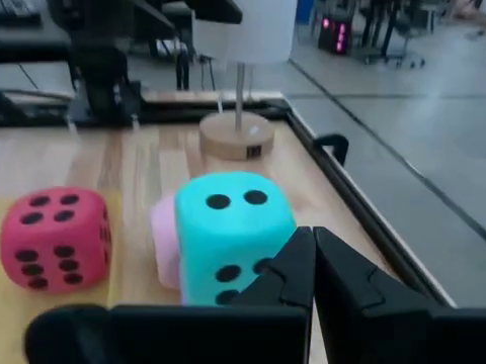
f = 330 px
Tell me, which is closer to the gripper's fingertips: the cyan die at column 236, row 225 or the red die at column 54, row 236?
Answer: cyan die
Is the pink die at column 162, row 215 located at a straight-line distance of at most 10 centimeters from the gripper's fingertips?
Answer: No
